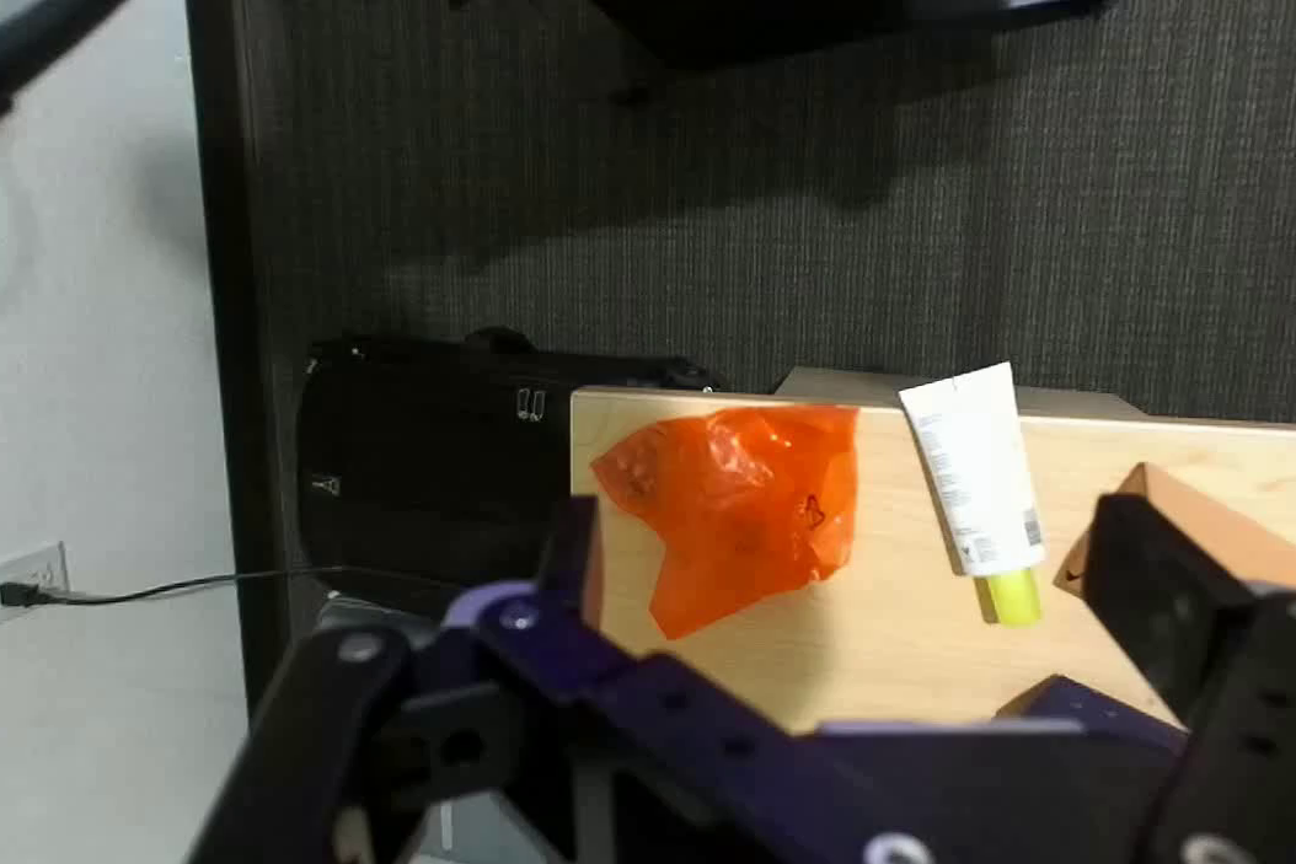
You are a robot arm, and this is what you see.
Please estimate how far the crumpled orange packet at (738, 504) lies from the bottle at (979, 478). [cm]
Approx. 11.9 centimeters
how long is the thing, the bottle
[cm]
Approx. 12.6 centimeters
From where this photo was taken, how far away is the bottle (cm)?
Approx. 43.8 centimeters
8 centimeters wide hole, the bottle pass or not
Yes
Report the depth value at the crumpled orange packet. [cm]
Approx. 46.6 centimeters
